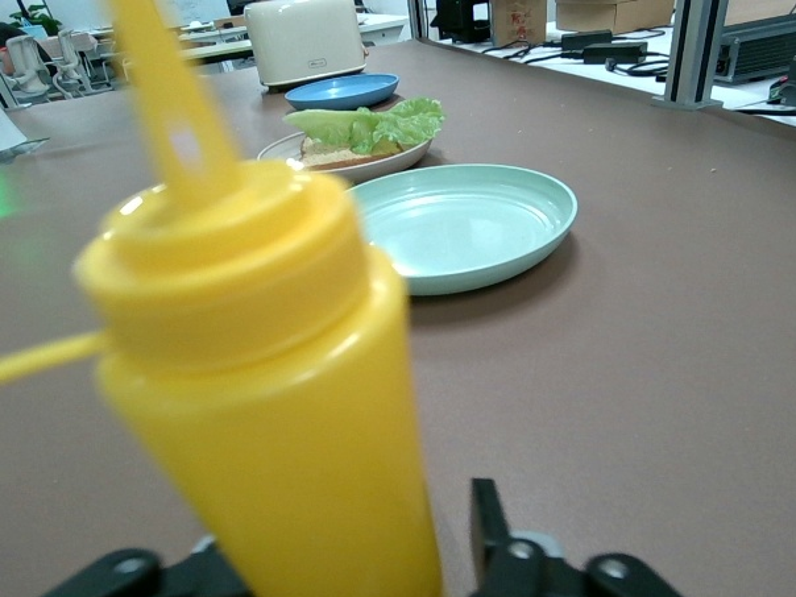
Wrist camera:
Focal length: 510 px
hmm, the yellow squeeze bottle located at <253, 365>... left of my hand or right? left
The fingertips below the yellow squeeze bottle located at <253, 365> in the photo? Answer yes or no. Yes
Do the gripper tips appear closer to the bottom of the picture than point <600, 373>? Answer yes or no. Yes
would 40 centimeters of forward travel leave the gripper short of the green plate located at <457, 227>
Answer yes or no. No
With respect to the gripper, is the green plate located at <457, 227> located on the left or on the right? right
